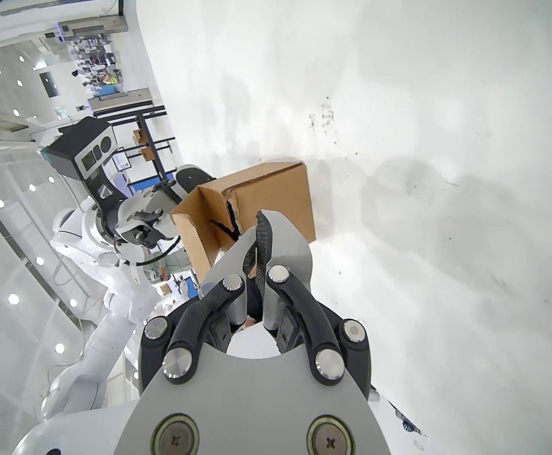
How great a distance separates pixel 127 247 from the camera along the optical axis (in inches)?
11.58

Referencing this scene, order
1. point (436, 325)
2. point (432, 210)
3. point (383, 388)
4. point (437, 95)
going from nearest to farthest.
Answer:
point (437, 95)
point (432, 210)
point (436, 325)
point (383, 388)

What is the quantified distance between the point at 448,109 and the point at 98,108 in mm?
5031

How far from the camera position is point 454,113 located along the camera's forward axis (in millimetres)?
82

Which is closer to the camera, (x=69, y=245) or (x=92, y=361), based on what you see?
(x=69, y=245)

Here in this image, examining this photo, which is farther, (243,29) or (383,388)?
(383,388)

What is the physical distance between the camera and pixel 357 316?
20.9cm

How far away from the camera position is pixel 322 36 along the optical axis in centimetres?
11.8

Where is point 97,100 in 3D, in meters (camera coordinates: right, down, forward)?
(-2.907, -2.300, 3.614)

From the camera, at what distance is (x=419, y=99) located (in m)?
0.091

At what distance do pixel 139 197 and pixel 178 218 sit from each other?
128 mm

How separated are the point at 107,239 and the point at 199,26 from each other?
296 mm

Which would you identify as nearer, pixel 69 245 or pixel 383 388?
pixel 383 388

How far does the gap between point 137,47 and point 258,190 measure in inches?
183.87

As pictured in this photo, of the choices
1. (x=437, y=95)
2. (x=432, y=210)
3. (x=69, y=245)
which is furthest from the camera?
(x=69, y=245)

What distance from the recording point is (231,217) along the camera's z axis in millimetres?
176

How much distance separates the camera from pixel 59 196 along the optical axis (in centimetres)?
475.6

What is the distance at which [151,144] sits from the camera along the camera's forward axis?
4.077 feet

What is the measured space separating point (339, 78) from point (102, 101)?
501.8 cm

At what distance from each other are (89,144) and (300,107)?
8.03 inches

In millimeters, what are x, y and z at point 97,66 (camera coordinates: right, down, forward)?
(-3284, -3310, 4003)

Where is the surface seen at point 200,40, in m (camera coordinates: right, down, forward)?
(-0.073, -0.236, 0.248)

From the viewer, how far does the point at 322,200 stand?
185mm
